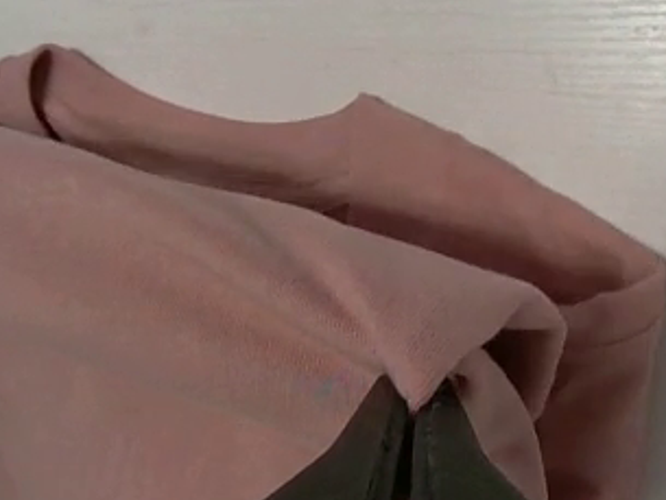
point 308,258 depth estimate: 17.2 cm.
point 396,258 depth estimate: 16.7 cm.
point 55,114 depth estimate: 31.3 cm.
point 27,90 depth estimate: 31.4 cm.
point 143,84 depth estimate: 29.5 cm.
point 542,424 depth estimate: 20.7 cm.
